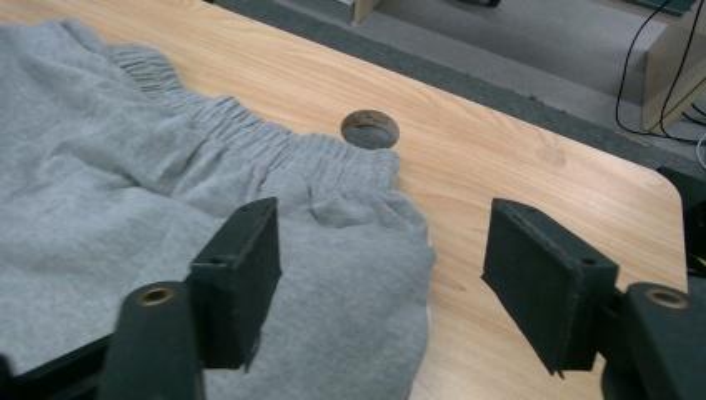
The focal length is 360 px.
**Question:** Tell me the distance from the viewpoint to the spot at pixel 520,112. (in cm) Tell me briefly.
**Answer:** I'd say 124.4 centimetres.

**Question:** Please tell me the depth of the spot at pixel 453,97 as seen from the camera. (in cm) Tell me briefly.
**Answer:** The spot at pixel 453,97 sits about 33.9 centimetres away.

**Question:** Straight-line distance, the spot at pixel 288,264 to the spot at pixel 520,112 (cm)? Tell me briefly.
**Answer:** About 127.9 centimetres.

